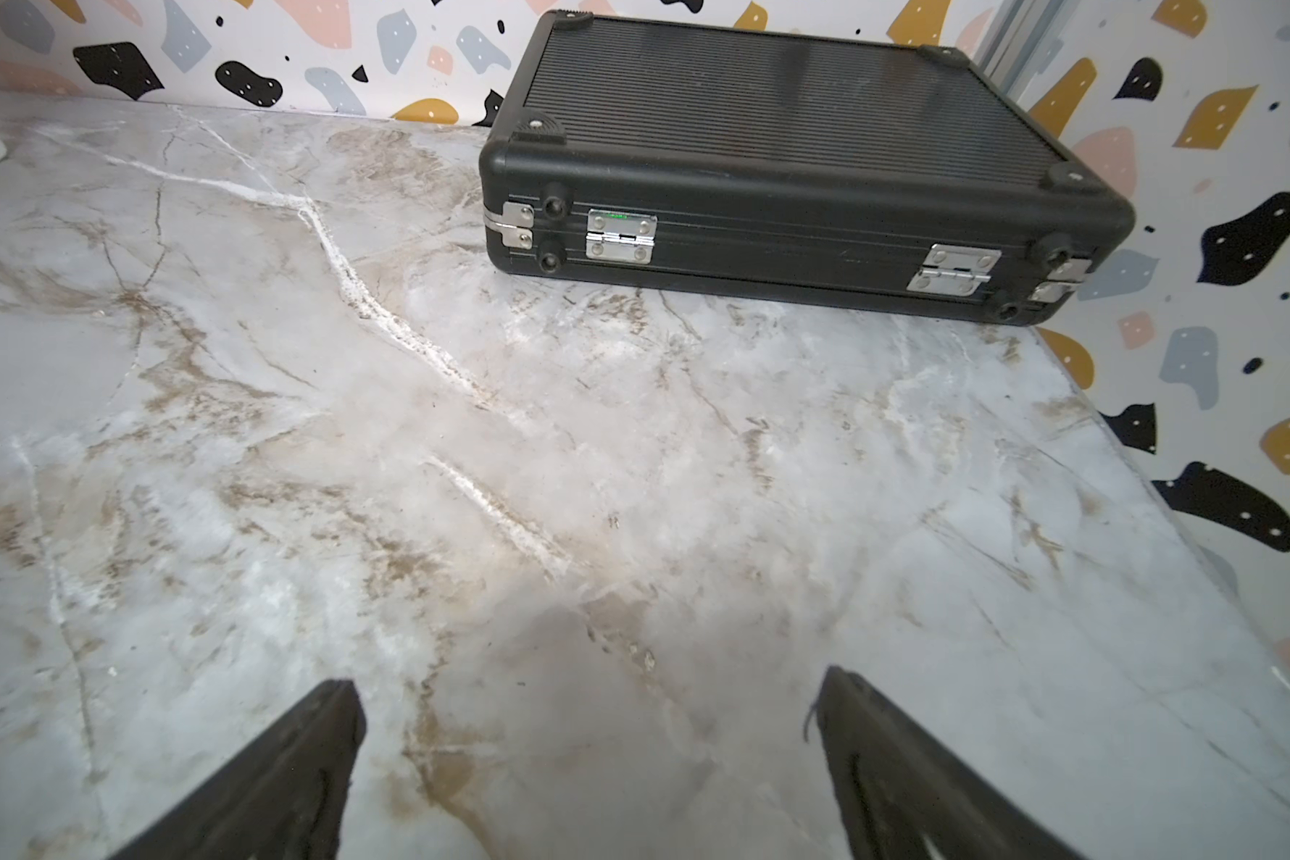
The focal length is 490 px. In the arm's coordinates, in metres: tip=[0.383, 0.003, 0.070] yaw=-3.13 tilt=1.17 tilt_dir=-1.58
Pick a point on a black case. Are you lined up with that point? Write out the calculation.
Black case: at (794, 164)
Going straight down, the gripper lands at: (582, 752)
Offset right in the image ~ 0.089 m
Offset up in the image ~ 0.205 m
Image right, in the arm's axes = (cos(yaw), sin(yaw)) = (cos(-3.13), sin(-3.13)) = (-1.000, -0.012)
Image up, in the arm's axes = (-sin(yaw), cos(yaw)) = (0.012, -1.000)
Move = offset right * image right + offset up * image up = 0.089 * (-1.000, -0.012) + 0.205 * (0.012, -1.000) = (-0.087, -0.206) m
Target = tip + move = (0.383, 0.003) + (-0.087, -0.206) = (0.296, -0.203) m
Length of the move = sqrt((-0.087)**2 + (-0.206)**2) = 0.224 m
Lined up (within 0.02 m)? 0.224 >= 0.02, so no
